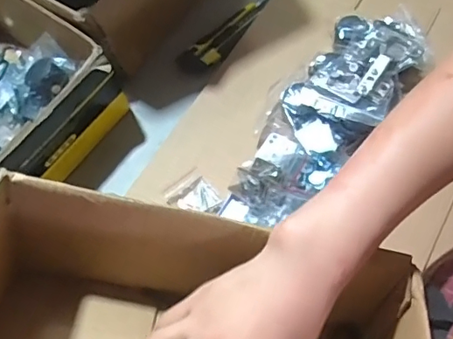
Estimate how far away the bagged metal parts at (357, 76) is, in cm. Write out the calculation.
Endpoints: (405, 16), (302, 147)
Actual span ≈ 20.0 cm
Apparent span = √((405 - 302)² + (147 - 16)²) = 167 px
Focal length ≈ 510 px
Distance = focal length × actual span / apparent span = 510 × 20.0 / 167 = 61.1 cm
